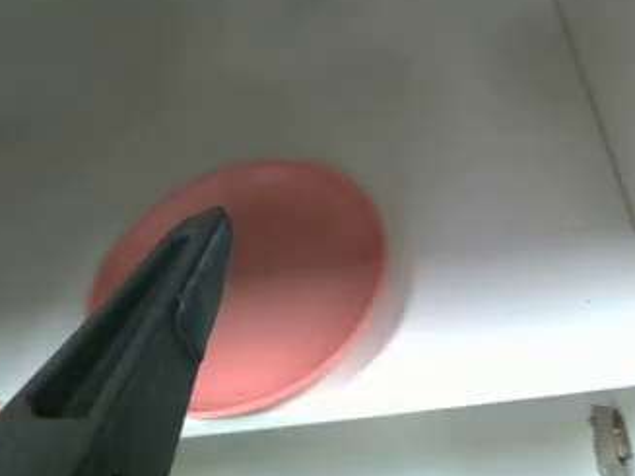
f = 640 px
The real-world distance between pixel x=608, y=179 and pixel x=346, y=18 is approximately 26 cm.
The camera is separated from pixel x=501, y=352 by 30 cm.
The estimated depth of pixel x=177, y=356 from the camera is 10 cm.
